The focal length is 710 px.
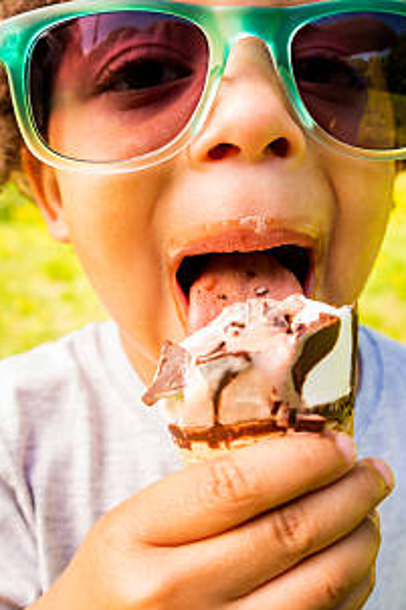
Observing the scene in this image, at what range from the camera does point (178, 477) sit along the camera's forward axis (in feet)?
2.74

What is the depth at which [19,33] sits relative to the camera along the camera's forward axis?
1.13 metres

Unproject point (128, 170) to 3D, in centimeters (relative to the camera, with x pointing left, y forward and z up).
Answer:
(12, 111, 21)

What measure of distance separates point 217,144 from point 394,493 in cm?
89

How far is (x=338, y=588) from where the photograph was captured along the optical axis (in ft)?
2.76

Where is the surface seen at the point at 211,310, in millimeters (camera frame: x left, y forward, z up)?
(-13, 1027, -5)

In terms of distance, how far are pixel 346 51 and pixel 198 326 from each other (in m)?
0.53

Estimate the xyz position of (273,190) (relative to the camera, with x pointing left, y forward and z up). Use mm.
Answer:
(-104, 1028, 168)

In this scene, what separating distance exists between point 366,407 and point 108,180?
29.8 inches

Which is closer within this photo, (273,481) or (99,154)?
(273,481)

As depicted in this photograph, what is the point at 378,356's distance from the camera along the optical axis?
5.39ft

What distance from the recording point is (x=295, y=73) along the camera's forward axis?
1.11m

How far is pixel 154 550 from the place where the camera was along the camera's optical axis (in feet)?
2.84

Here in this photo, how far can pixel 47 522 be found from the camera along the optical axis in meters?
1.38

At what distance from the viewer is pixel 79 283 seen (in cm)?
480

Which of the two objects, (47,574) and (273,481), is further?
(47,574)

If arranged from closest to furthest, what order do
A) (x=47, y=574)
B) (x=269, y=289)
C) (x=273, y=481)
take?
(x=273, y=481) → (x=269, y=289) → (x=47, y=574)

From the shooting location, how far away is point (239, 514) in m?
0.80

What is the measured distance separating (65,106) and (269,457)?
694 millimetres

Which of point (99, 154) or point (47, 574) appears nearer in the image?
point (99, 154)

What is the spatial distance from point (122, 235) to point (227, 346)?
395 mm

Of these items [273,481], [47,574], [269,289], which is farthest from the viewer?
[47,574]

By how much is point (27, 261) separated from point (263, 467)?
5.00 m
